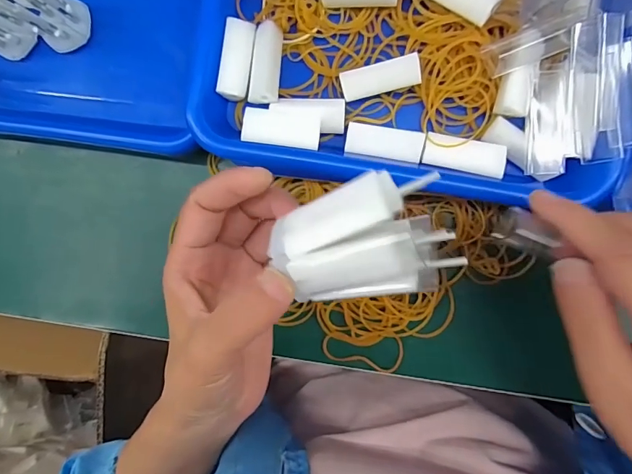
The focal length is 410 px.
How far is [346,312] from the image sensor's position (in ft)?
0.940

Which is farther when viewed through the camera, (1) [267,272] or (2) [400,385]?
(2) [400,385]

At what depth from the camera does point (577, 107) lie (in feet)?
0.772

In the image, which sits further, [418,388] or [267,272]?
[418,388]

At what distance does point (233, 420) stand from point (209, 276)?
0.078 metres

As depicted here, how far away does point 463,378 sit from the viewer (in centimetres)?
29.4

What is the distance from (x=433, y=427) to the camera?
0.976 ft

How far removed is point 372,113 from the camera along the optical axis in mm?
255

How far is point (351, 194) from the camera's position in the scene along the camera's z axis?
166mm

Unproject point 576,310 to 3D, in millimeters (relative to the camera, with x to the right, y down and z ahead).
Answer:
(118, 33, 195)

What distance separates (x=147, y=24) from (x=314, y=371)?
1.175 ft

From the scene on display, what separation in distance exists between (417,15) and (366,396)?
10.47 inches

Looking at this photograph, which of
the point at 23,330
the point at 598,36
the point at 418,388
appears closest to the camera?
the point at 598,36

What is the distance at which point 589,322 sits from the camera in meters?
0.191

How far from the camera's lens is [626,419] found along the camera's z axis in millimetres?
185

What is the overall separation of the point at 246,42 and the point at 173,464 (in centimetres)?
25.0

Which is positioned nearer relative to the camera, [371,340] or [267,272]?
[267,272]

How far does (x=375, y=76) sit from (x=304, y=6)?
6.2cm

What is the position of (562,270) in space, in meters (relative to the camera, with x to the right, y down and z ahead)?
(0.113, 0.015, 0.197)

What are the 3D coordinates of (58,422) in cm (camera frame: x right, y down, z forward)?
(-37.2, 26.6, 59.2)

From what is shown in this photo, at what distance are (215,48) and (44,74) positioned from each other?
0.163 metres

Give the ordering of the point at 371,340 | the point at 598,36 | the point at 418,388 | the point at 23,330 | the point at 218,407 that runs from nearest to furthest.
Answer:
1. the point at 218,407
2. the point at 598,36
3. the point at 371,340
4. the point at 418,388
5. the point at 23,330

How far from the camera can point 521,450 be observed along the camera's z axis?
294mm
